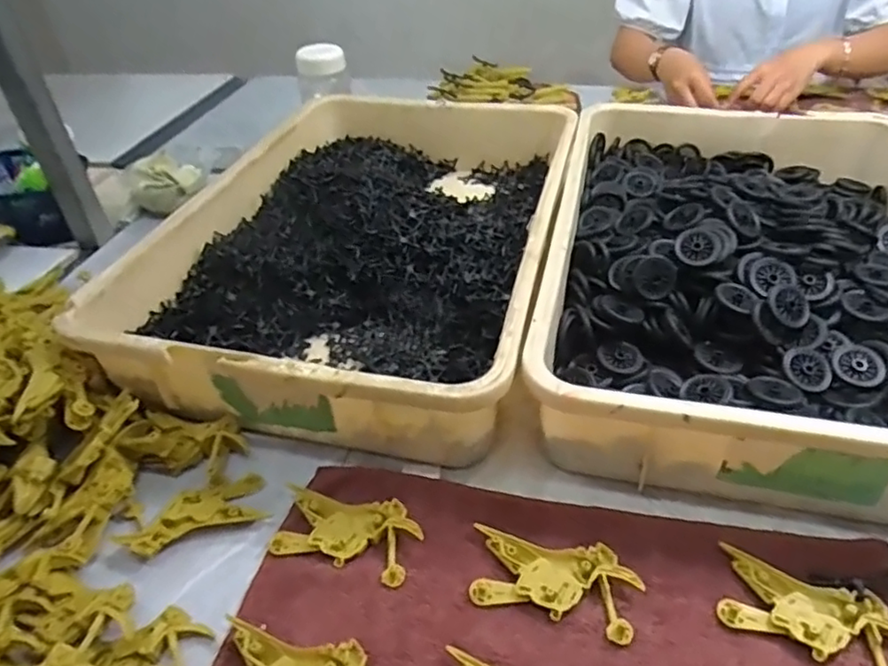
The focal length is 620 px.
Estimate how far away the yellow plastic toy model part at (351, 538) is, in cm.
42.0
